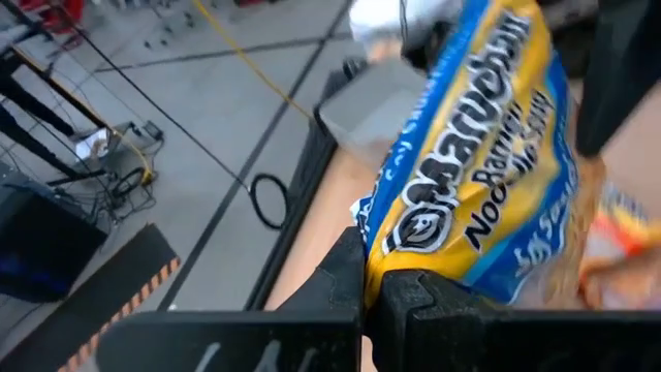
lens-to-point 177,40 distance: 3.83 metres
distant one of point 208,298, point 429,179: point 208,298
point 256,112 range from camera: 2.36 metres
